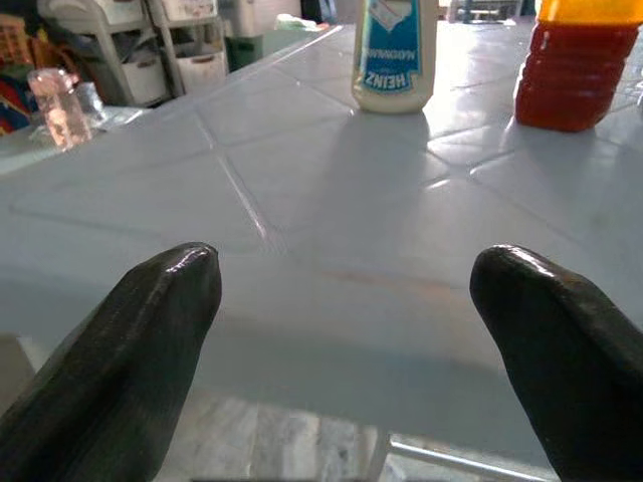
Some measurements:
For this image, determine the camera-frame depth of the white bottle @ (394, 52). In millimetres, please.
267
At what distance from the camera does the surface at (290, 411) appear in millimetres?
125
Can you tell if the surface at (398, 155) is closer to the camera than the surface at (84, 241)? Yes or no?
No
